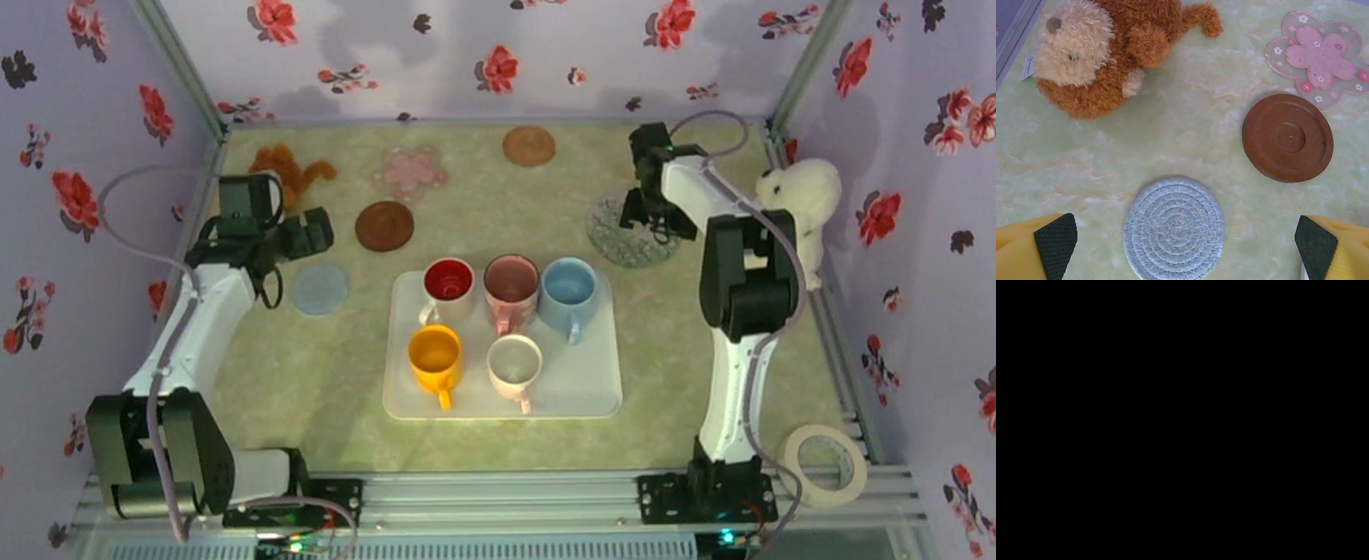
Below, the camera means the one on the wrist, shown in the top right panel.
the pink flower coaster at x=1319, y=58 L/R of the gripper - Right.
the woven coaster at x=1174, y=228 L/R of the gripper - Left.
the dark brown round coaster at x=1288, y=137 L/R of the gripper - Right.
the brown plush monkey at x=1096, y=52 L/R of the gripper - Left.
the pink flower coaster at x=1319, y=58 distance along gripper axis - 0.27 metres.
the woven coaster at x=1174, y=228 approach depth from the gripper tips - 0.09 metres.
